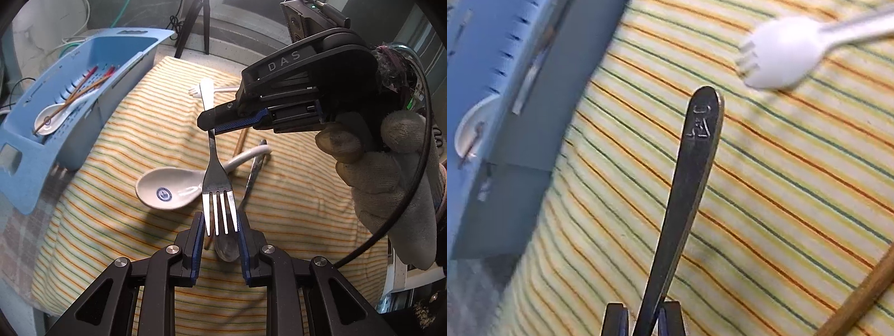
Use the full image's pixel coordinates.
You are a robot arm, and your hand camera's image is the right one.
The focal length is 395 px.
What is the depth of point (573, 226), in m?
0.203
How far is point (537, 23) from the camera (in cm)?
17.1
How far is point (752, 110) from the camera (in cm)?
14.6
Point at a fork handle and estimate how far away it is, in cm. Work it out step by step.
Position in the image: (685, 215)
Edges: (652, 330), (711, 87)
Size in pixels = √((711 - 652)² + (330 - 87)²) = 250 px
Physical size ≈ 7.7 cm
Distance from the camera = focal length · physical size / size in pixels = 395 · 7.7 / 250 = 12.2 cm
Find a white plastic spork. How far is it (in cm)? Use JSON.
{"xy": [830, 37], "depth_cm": 12.4}
